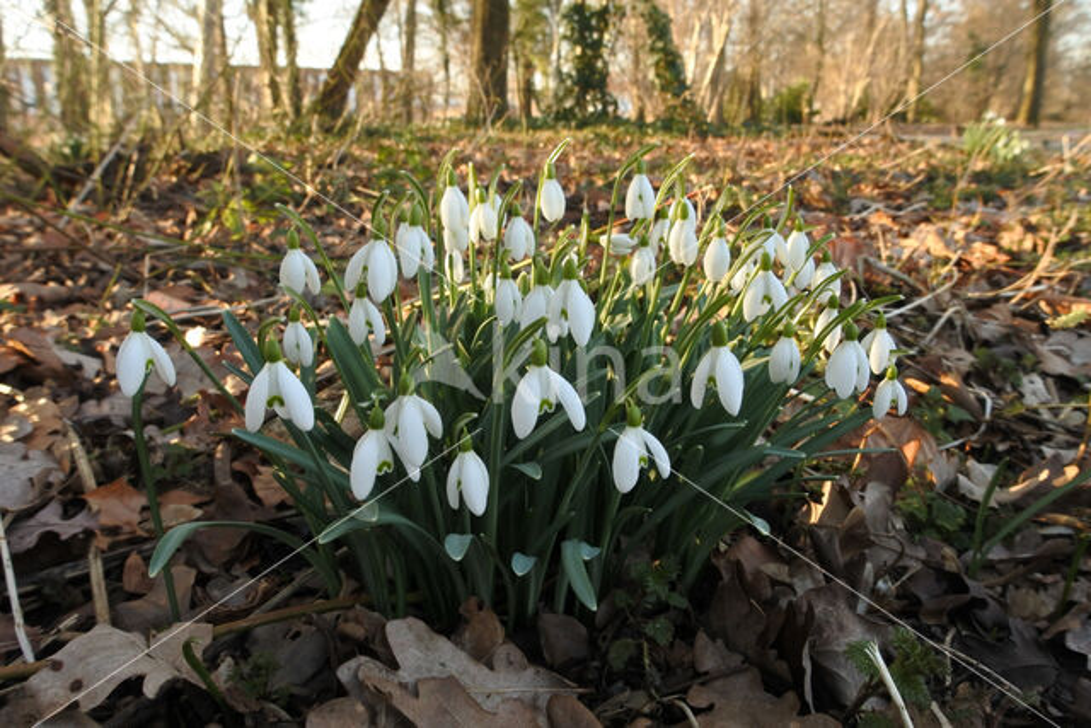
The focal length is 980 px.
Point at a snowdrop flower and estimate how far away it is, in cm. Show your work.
Position in the image: (411, 427)
Endpoints: (406, 372), (415, 479)
Span in the image = √((415 - 406)² + (479 - 372)²) = 107 px
Real span ≈ 3.0 cm
Distance from the camera = focal length · real span / span in the image = 980 · 3.0 / 107 = 27.5 cm
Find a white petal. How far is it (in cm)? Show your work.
Position in the image: (525, 404)
Endpoints: (520, 439), (532, 367)
Span in the image = √((532 - 520)² + (439 - 367)²) = 73 px
Real span ≈ 2.1 cm
Distance from the camera = focal length · real span / span in the image = 980 · 2.1 / 73 = 28.2 cm
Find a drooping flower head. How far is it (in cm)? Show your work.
Position in the image: (542, 394)
Endpoints: (532, 430), (539, 340)
Span in the image = √((539 - 532)² + (430 - 340)²) = 90 px
Real span ≈ 2.6 cm
Distance from the camera = focal length · real span / span in the image = 980 · 2.6 / 90 = 28.3 cm
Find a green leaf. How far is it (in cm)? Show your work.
Position in the image: (578, 570)
Endpoints: (570, 539), (592, 611)
Span in the image = √((592 - 570)² + (611 - 539)²) = 75 px
Real span ≈ 2.4 cm
Distance from the camera = focal length · real span / span in the image = 980 · 2.4 / 75 = 31.4 cm
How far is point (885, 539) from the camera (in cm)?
40.0
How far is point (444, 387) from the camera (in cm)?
34.2
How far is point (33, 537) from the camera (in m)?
0.39
